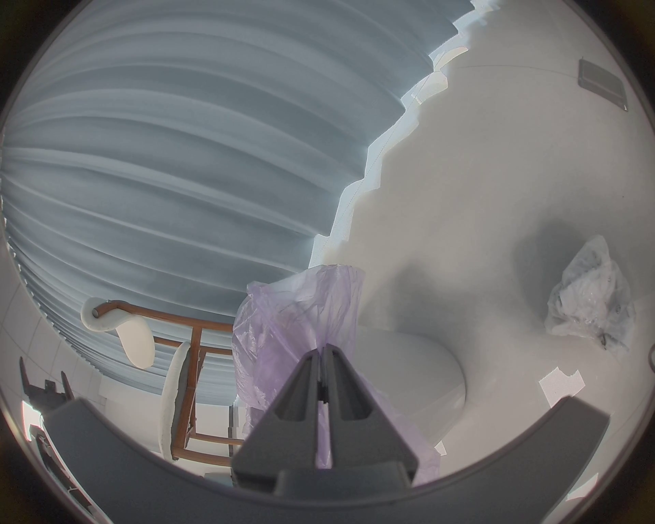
* **point (253,133) observed depth (inches):** 15
* **point (468,370) observed depth (inches):** 7
* **point (379,295) observed depth (inches):** 15
* **point (365,163) observed depth (inches):** 20
* **point (347,261) observed depth (inches):** 21
* **point (437,160) observed depth (inches):** 12
* **point (416,142) depth estimate (inches):** 15
